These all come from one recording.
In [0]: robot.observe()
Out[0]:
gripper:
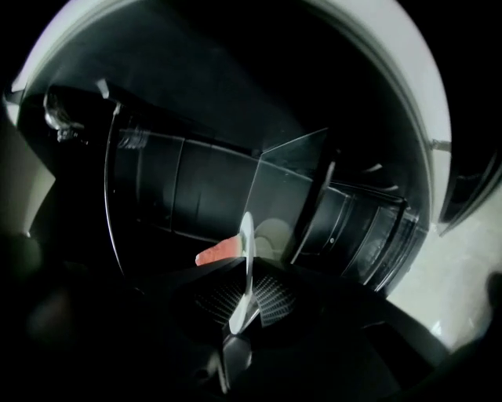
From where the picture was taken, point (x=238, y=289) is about 3.6 in away.
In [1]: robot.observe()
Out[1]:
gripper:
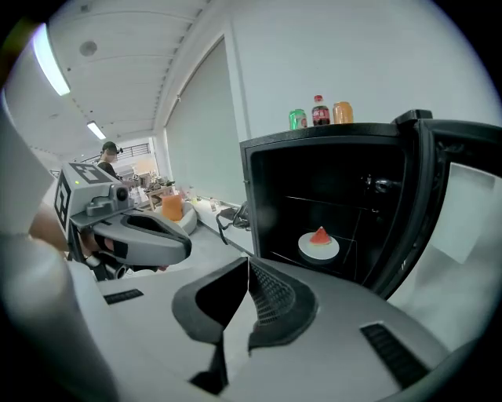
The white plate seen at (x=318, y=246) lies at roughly 16.3 in from the camera.
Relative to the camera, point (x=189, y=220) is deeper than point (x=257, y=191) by 60.1 in.
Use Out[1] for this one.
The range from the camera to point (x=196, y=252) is 58.5 in.
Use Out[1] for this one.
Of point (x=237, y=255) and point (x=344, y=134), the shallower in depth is point (x=344, y=134).
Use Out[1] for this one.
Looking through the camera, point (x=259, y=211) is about 14.9 in away.
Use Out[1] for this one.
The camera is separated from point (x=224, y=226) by 57.6 in.
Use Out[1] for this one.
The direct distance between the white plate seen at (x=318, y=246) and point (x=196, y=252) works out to 62.4 in.
